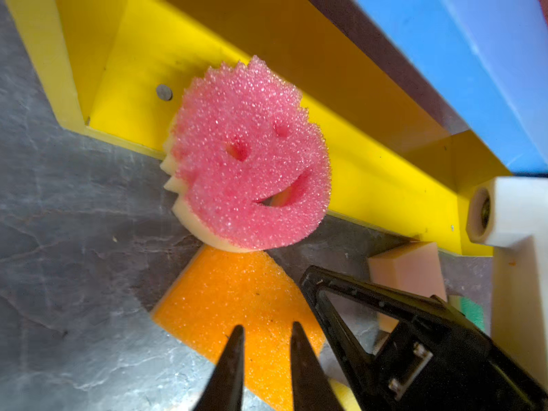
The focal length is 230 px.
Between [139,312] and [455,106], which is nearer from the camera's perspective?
[455,106]

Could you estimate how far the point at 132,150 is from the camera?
13.8cm

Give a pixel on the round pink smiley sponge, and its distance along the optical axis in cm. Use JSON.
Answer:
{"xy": [247, 160], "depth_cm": 12.0}

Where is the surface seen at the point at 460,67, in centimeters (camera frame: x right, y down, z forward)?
(5.0, -3.4, 6.3)

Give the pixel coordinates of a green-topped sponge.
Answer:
[472,312]

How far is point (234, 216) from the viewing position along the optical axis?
0.110m

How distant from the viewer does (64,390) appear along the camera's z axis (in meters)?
0.108

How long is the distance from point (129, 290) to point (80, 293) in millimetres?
22

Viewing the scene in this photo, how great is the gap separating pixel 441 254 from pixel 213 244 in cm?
38.1

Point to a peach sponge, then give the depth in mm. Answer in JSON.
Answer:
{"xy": [407, 271], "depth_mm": 245}

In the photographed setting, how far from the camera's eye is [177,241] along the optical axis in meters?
0.146

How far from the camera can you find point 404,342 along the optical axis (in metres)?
0.121

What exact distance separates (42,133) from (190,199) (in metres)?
0.090

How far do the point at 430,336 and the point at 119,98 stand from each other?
199 mm

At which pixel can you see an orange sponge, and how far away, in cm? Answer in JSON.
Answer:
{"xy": [233, 302], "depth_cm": 13.9}

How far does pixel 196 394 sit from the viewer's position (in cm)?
14.0

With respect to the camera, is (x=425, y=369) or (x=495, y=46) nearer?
(x=495, y=46)

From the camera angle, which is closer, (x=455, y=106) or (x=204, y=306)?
(x=455, y=106)

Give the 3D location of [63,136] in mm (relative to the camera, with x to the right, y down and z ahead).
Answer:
(-113, -35, 121)

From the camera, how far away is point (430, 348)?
0.110 meters

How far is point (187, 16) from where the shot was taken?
0.158 meters
